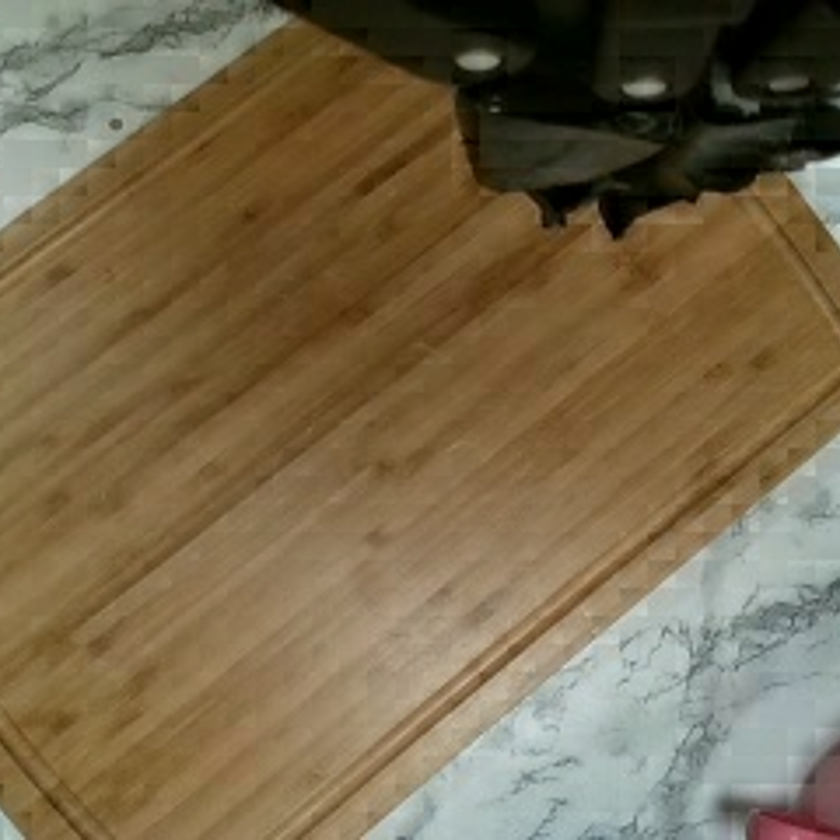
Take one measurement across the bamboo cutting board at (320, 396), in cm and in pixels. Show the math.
Actual size ≈ 29.2 cm
Edges: (129, 142), (537, 685)
Size in pixels = √((537 − 129)² + (685 − 142)²) = 679 px
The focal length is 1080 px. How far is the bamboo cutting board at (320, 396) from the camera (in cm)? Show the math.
Depth = focal length × actual size ÷ size in pixels = 1080 × 29.2 ÷ 679 = 46.4 cm
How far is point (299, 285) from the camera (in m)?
0.466
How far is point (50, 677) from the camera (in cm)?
43.9
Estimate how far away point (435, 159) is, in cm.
47.6
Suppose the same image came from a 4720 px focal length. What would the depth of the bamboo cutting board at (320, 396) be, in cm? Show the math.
Depth = focal length × actual size ÷ size in pixels = 4720 × 29.2 ÷ 679 = 203.0 cm
